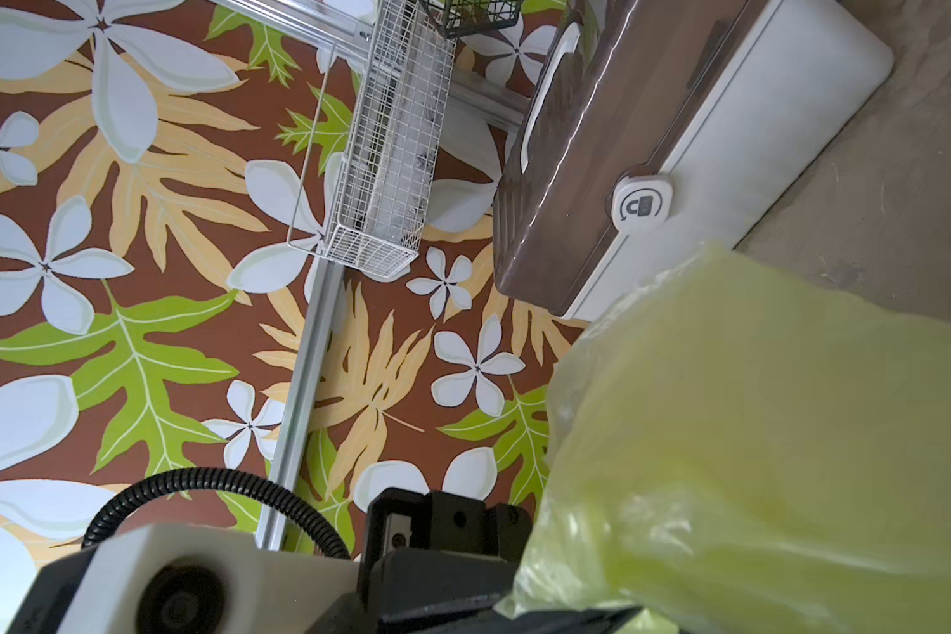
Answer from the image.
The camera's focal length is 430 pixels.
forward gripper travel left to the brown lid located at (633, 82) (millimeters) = 306
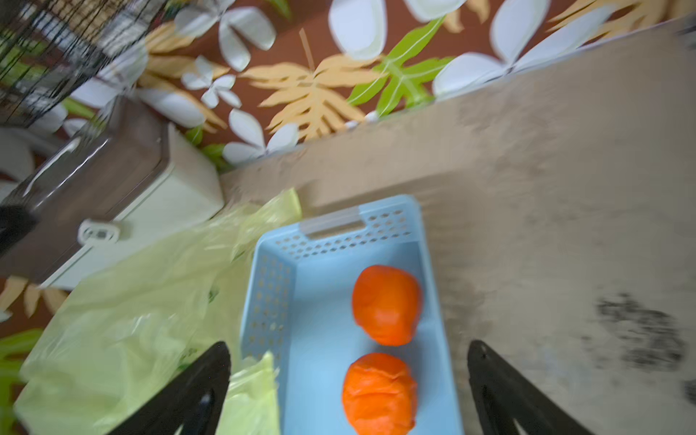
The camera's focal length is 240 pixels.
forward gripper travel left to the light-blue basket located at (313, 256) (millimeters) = 231
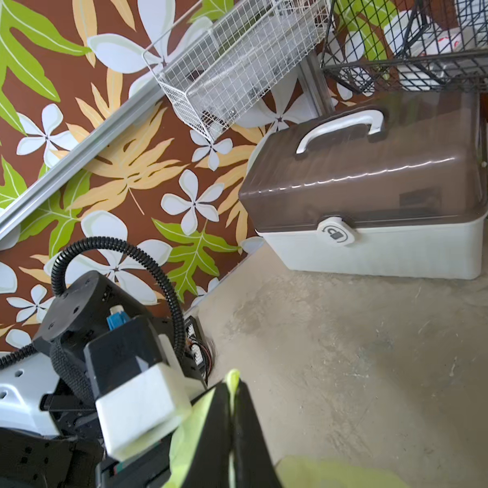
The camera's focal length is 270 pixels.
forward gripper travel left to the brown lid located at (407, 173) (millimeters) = 244
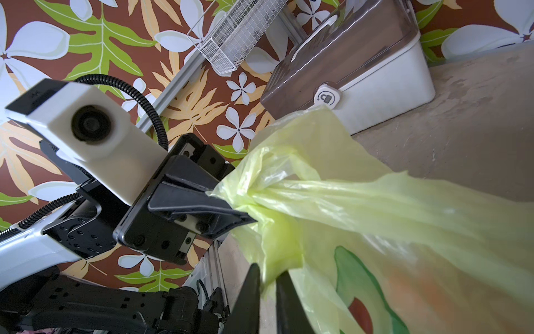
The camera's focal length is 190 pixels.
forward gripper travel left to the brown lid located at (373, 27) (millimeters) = 304
